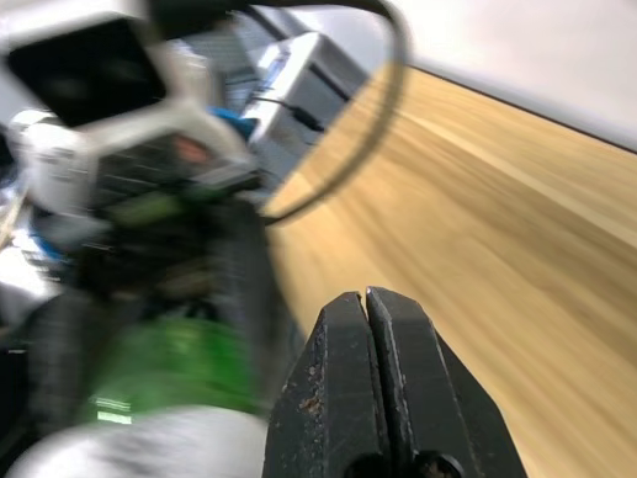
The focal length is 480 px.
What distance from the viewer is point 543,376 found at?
0.958ft

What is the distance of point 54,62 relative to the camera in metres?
0.133

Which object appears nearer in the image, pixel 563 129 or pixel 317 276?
pixel 563 129

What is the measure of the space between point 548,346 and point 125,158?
27.0 cm

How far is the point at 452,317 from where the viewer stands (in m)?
0.364

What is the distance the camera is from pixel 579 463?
0.254 m

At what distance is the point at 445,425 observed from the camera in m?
0.061

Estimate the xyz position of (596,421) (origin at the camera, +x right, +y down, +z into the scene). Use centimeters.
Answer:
(15.4, 10.1, 25.8)

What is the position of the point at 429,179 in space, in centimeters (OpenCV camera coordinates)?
(10.7, -5.7, 46.3)

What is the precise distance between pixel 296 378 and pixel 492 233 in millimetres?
340

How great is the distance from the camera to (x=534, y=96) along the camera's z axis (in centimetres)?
41.7

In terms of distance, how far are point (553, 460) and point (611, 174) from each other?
198 mm

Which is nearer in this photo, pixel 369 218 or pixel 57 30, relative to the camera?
pixel 57 30

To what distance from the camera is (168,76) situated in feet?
0.508

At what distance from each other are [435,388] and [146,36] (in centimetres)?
12.6

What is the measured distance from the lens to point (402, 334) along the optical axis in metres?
0.075

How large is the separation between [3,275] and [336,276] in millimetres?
281

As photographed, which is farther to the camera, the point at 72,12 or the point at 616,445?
the point at 616,445

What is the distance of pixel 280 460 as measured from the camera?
61mm

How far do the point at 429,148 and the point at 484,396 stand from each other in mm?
444

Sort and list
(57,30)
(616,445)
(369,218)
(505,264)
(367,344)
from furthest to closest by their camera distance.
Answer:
(369,218) → (505,264) → (616,445) → (57,30) → (367,344)

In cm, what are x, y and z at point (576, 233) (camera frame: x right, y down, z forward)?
(17.8, -0.4, 32.8)

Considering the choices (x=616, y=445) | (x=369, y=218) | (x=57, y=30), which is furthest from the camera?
(x=369, y=218)
